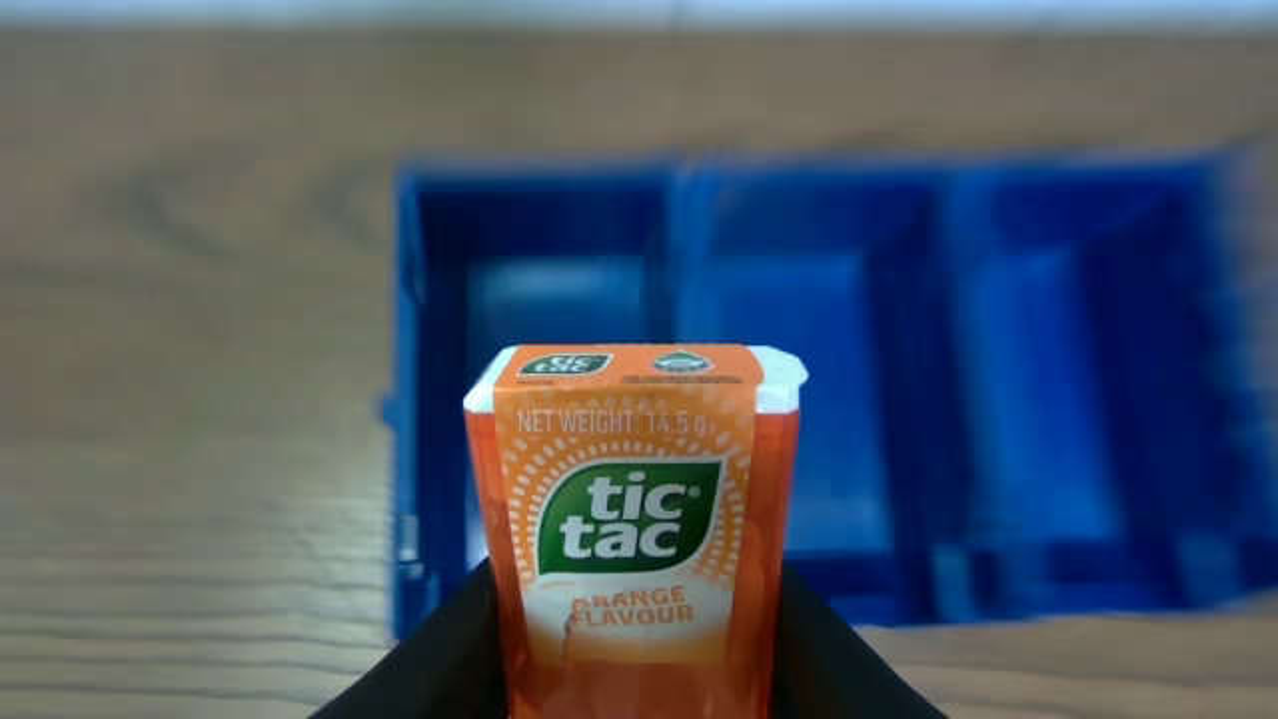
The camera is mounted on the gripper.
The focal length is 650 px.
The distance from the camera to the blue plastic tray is 29.7 cm.
